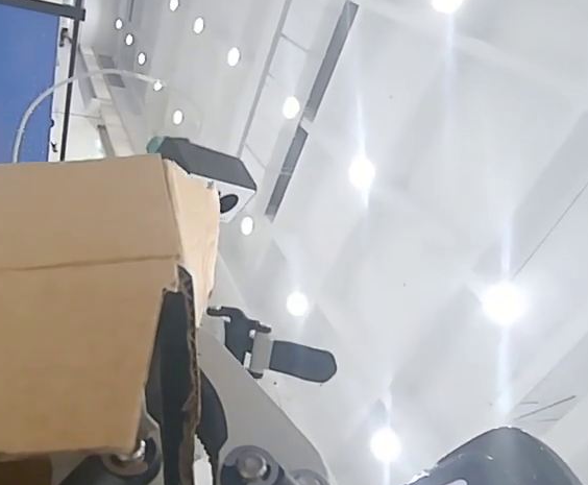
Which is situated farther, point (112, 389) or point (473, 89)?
point (473, 89)

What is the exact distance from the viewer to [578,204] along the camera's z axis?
14.873ft

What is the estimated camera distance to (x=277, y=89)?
674.1cm

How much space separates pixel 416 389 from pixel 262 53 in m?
4.492

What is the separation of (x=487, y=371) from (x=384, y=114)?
2776 mm

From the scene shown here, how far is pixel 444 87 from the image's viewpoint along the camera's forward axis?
531.8 cm

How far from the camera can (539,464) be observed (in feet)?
1.874

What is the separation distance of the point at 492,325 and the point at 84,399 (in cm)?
510.6

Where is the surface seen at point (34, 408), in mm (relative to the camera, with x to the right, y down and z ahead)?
(-32, 20, 55)

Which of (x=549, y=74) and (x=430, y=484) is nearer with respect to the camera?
(x=430, y=484)

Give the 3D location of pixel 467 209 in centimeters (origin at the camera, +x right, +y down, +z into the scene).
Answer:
(156.4, -28.0, 507.0)

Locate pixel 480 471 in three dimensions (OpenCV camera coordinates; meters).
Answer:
(0.218, 0.264, 0.587)

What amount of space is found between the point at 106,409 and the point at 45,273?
3.5 cm

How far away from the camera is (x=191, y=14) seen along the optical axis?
766.8cm

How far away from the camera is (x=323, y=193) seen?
20.158 feet

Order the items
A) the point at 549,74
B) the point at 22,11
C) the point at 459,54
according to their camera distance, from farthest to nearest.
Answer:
the point at 459,54
the point at 549,74
the point at 22,11

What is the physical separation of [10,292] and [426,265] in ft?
17.489

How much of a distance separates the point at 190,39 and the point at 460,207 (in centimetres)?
476.4

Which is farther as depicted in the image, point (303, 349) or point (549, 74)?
point (549, 74)

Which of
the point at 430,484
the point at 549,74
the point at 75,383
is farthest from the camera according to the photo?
the point at 549,74

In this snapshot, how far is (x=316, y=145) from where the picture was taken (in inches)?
247.14

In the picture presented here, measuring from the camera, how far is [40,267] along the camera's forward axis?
0.082 m

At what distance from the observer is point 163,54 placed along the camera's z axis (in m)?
7.801
